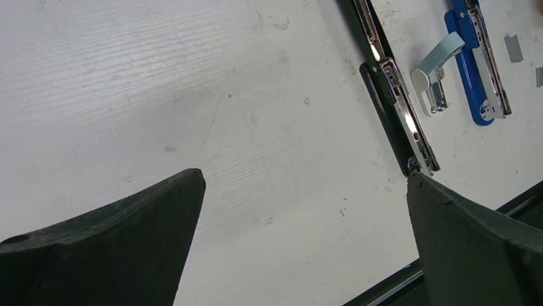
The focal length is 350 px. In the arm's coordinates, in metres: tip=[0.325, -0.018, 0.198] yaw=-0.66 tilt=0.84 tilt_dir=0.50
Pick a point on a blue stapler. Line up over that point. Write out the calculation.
Blue stapler: at (484, 90)
Spot straight below the gripper: (229, 130)
Offset right in the picture ≈ 0.306 m
Offset up in the picture ≈ 0.041 m
Picture right, in the arm's axes = (cos(yaw), sin(yaw)) = (cos(-0.66), sin(-0.66)) = (0.790, -0.613)
Picture up, in the arm's axes = (-sin(yaw), cos(yaw)) = (0.613, 0.790)
Move = offset right × picture right + offset up × picture up = 0.306 × (0.790, -0.613) + 0.041 × (0.613, 0.790) = (0.267, -0.155) m
Target = tip + move = (0.325, -0.018) + (0.267, -0.155) = (0.592, -0.173) m
Distance to move = √(0.267² + (-0.155)²) = 0.309 m
Lined up already (within 0.02 m)? 0.309 ≥ 0.02, so no
